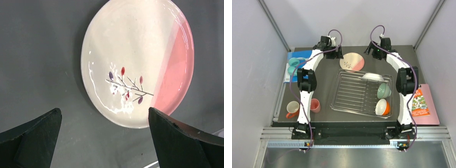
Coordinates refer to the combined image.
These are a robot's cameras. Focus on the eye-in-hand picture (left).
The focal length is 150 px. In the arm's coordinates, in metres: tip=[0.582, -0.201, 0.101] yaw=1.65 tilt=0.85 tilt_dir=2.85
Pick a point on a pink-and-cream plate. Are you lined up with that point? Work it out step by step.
Pink-and-cream plate: pixel (137, 61)
Where the gripper would land, going straight down: (85, 101)
Error right in the picture ≈ 0.084 m
Error up in the picture ≈ 0.058 m
Picture right, in the arm's axes = (cos(yaw), sin(yaw)) = (cos(1.65), sin(1.65)) = (-0.079, 0.997)
Picture up, in the arm's axes = (-sin(yaw), cos(yaw)) = (-0.997, -0.079)
Move = error right · picture right + error up · picture up = 0.084 · (-0.079, 0.997) + 0.058 · (-0.997, -0.079) = (-0.064, 0.079) m
Target = tip + move = (0.582, -0.201) + (-0.064, 0.079) = (0.518, -0.122) m
Length of the move = √((-0.064)² + 0.079²) = 0.102 m
Lined up (within 0.02 m)? 0.102 ≥ 0.02, so no
